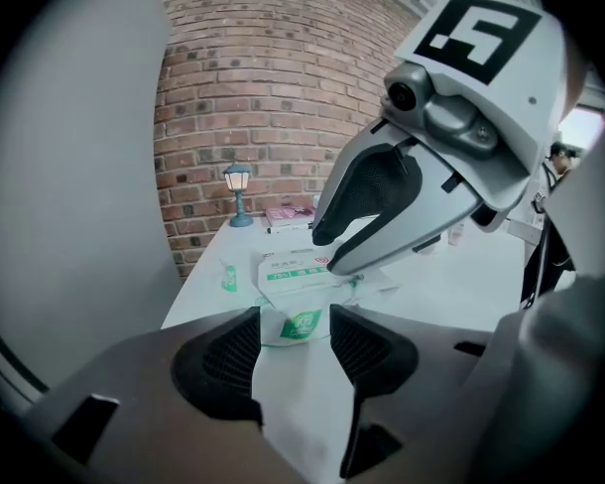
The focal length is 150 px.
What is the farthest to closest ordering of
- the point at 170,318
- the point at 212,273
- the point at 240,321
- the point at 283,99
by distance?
1. the point at 283,99
2. the point at 212,273
3. the point at 170,318
4. the point at 240,321

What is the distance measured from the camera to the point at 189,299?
155mm

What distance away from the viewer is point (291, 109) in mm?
421

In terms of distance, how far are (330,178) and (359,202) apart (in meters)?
0.035

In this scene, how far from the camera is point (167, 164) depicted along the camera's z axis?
35.8 centimetres

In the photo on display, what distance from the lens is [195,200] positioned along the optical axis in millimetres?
440

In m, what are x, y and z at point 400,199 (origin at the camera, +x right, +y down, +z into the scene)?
(0.054, -0.023, 0.074)

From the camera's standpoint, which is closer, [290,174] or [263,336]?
[263,336]

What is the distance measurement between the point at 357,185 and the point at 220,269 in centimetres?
22.6

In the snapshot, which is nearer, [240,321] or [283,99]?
[240,321]

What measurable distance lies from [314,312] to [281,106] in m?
0.610

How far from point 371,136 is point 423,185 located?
0.190 ft

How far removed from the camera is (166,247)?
378 mm

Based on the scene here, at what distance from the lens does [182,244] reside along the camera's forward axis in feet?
1.560

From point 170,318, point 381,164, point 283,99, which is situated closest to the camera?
point 381,164

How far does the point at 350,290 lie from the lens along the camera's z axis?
0.136 metres

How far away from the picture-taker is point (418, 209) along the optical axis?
0.066 meters

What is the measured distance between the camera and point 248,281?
0.140 meters

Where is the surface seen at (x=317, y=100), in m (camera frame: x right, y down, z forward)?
(0.062, -0.530, 0.432)

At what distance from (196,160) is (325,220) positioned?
20.53 inches

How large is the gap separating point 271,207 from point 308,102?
426mm

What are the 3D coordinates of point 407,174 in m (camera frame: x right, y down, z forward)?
(0.061, -0.039, 0.073)
